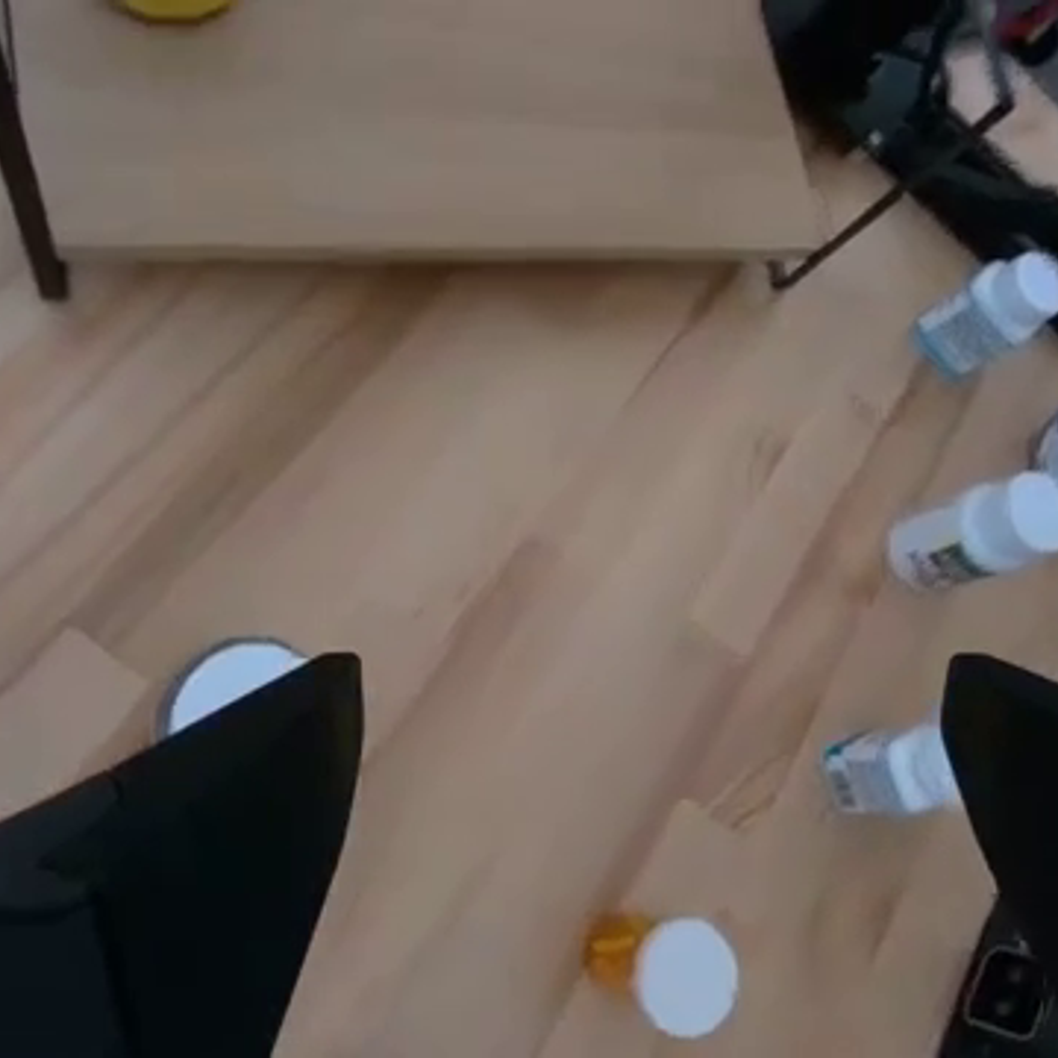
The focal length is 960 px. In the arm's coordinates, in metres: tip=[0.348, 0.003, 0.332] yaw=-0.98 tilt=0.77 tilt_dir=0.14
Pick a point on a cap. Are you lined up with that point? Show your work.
Cap: pixel (686, 959)
Going straight down, the gripper lands at: (297, 820)
Gap right in the picture ≈ 0.153 m
Gap up in the picture ≈ -0.055 m
Picture right, in the arm's axes = (cos(yaw), sin(yaw)) = (cos(-0.98), sin(-0.98)) = (0.557, -0.830)
Picture up, in the arm's axes = (-sin(yaw), cos(yaw)) = (0.830, 0.557)
Move = gap right × picture right + gap up × picture up = 0.153 × (0.557, -0.830) + (-0.055) × (0.830, 0.557) = (0.040, -0.158) m
Target = tip + move = (0.348, 0.003) + (0.040, -0.158) = (0.388, -0.155) m
Distance to move = √(0.040² + (-0.158)²) = 0.163 m
Lined up (within 0.02 m)? 0.163 ≥ 0.02, so no
